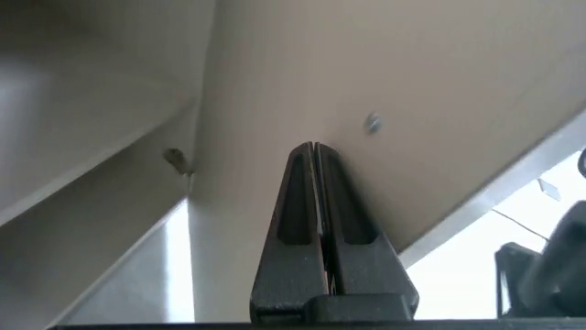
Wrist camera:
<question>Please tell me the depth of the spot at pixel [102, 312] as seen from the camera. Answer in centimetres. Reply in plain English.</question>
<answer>The spot at pixel [102, 312] sits 58.7 centimetres from the camera.</answer>
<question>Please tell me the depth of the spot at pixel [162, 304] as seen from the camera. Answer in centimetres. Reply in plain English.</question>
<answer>The spot at pixel [162, 304] sits 65.1 centimetres from the camera.</answer>
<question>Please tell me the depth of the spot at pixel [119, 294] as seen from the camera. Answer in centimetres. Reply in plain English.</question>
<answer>The spot at pixel [119, 294] sits 61.6 centimetres from the camera.</answer>
